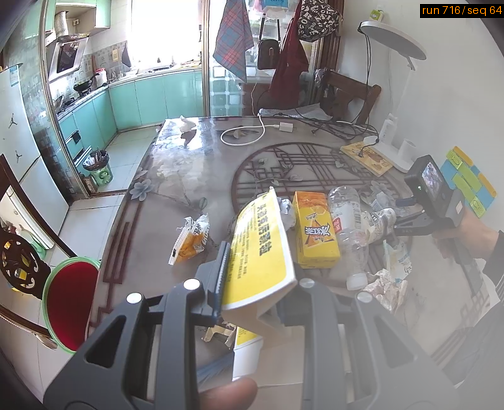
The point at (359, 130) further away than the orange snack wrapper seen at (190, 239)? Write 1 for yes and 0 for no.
1
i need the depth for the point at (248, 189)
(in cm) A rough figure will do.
39 centimeters
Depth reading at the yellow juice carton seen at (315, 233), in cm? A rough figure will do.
27 centimeters
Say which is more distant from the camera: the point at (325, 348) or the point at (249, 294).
The point at (249, 294)
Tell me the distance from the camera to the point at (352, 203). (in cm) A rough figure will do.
28 centimeters
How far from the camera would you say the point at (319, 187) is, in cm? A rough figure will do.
41 centimeters
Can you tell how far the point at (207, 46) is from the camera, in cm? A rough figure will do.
81 centimeters
